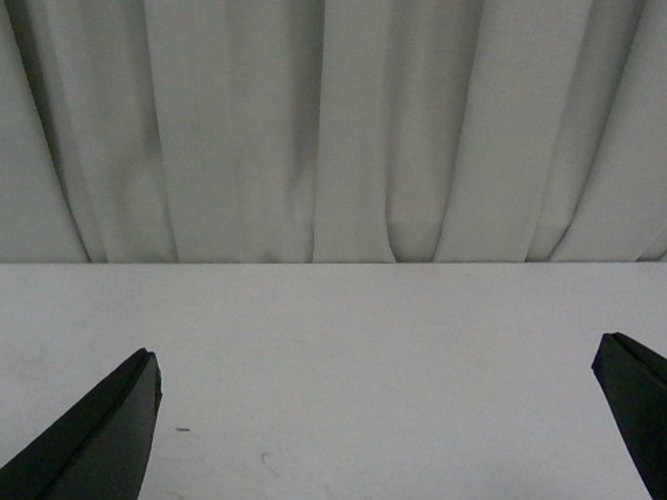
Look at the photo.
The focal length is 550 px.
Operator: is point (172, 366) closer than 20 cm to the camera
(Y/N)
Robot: N
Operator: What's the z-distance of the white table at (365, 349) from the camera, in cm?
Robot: 48.2
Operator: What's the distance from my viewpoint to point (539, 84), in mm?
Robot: 446
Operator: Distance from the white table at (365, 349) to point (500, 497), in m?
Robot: 0.162
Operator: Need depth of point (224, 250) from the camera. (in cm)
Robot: 57.2
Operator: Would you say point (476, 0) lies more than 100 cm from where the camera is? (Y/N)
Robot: N
